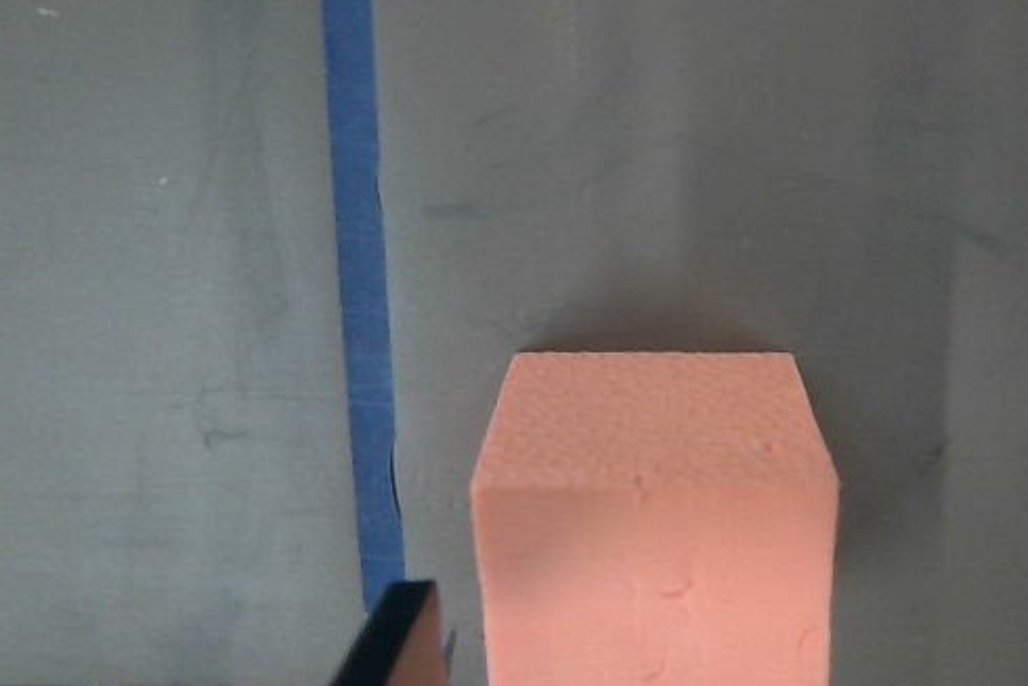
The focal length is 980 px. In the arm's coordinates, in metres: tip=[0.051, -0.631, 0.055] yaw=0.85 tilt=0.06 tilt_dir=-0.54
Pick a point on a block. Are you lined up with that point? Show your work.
Block: pixel (657, 548)
Going straight down, the gripper lands at: (731, 597)
Error right in the image: about -0.012 m
Error up in the image: about 0.012 m
Image right, in the arm's axes = (cos(yaw), sin(yaw)) = (cos(0.85), sin(0.85)) = (0.660, 0.751)
Image up, in the arm's axes = (-sin(yaw), cos(yaw)) = (-0.751, 0.660)
Move = error right * image right + error up * image up = -0.012 * (0.660, 0.751) + 0.012 * (-0.751, 0.660) = (-0.017, -0.001) m
New position = tip + move = (0.051, -0.631) + (-0.017, -0.001) = (0.034, -0.632) m
Distance to move = sqrt((-0.017)^2 + (-0.001)^2) = 0.017 m
Lined up (within 0.02 m)? 0.017 < 0.02, so yes
